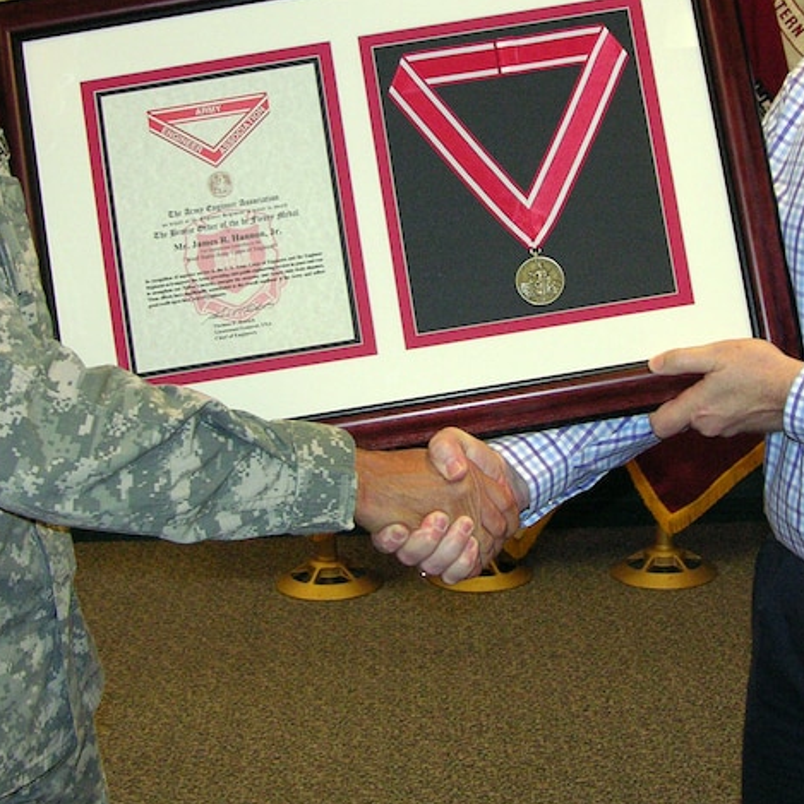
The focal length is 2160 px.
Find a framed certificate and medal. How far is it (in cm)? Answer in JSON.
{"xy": [405, 174], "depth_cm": 181.1}
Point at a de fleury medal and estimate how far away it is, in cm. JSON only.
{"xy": [480, 162], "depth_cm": 180.9}
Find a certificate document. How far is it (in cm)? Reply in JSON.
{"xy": [223, 216], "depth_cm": 180.3}
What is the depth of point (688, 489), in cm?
363.0
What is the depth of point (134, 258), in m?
1.800
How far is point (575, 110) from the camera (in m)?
1.812
